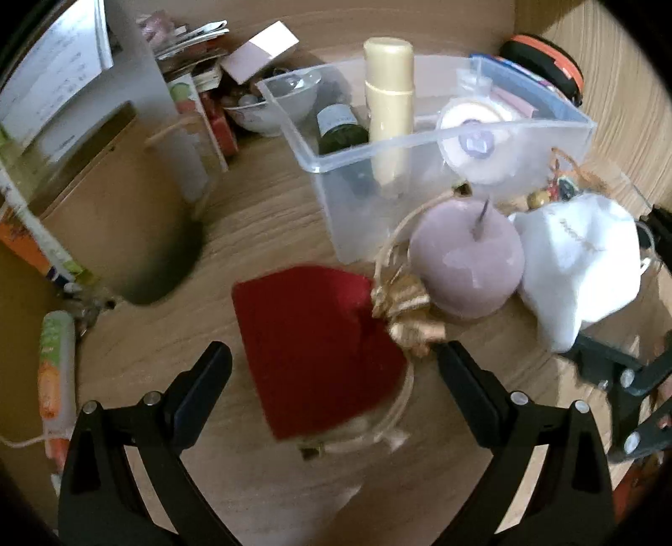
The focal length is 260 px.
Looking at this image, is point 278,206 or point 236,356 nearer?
point 236,356

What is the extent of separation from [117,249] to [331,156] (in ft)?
0.399

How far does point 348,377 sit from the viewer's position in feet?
0.353

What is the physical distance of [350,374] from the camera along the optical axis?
108mm

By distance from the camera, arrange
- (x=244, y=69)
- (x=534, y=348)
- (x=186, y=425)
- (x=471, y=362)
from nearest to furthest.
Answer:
1. (x=186, y=425)
2. (x=471, y=362)
3. (x=534, y=348)
4. (x=244, y=69)

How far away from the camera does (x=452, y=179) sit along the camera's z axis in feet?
0.383

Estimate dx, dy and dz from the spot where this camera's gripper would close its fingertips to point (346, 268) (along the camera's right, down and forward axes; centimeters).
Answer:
(0.6, -3.7, 1.6)

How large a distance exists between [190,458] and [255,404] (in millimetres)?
53

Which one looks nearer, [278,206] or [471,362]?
[471,362]

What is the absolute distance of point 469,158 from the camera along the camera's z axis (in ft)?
0.347

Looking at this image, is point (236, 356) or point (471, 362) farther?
point (236, 356)

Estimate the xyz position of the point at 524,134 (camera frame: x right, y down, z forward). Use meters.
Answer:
(0.105, -0.077, 0.101)

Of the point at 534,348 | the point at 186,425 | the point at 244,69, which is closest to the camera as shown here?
the point at 186,425

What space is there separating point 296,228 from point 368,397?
0.112m

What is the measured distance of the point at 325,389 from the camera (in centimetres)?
10.6

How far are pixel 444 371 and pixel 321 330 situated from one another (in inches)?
2.32

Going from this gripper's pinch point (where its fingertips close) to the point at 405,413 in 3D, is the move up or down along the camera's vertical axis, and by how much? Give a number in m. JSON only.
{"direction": "down", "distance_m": 0.029}

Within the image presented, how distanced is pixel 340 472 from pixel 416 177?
13.6cm

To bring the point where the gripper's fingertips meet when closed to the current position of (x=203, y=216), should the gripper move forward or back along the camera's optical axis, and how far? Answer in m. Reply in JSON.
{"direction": "forward", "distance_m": 0.057}

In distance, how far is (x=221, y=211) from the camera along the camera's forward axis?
0.616 feet

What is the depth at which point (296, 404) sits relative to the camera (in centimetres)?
10.4

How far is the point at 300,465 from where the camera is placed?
0.093 metres

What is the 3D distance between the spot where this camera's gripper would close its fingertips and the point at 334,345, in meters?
0.016

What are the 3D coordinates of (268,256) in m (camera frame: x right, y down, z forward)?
(-0.043, -0.010, 0.157)

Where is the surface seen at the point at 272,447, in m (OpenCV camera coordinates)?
(-0.030, 0.082, 0.098)

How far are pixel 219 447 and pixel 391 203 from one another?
0.486ft

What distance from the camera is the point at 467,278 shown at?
96 millimetres
